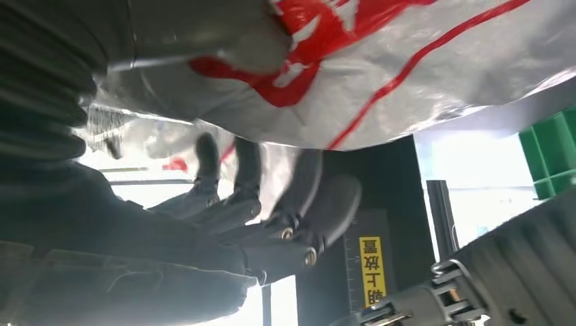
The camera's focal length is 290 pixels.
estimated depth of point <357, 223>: 26 cm.
